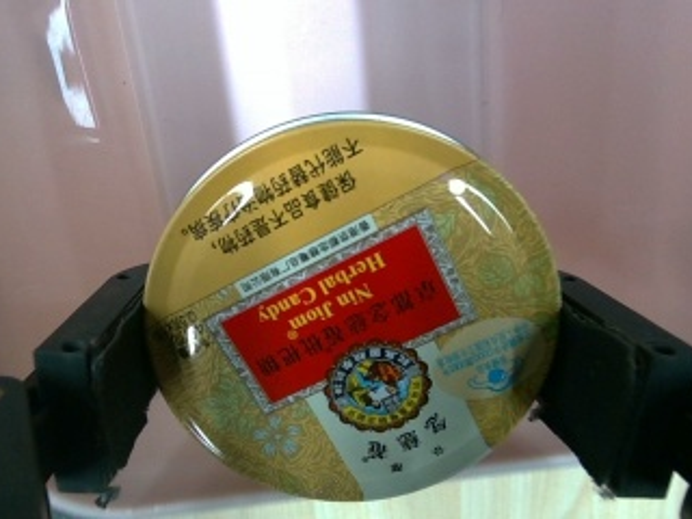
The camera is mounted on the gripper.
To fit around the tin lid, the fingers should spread 6 centimetres.
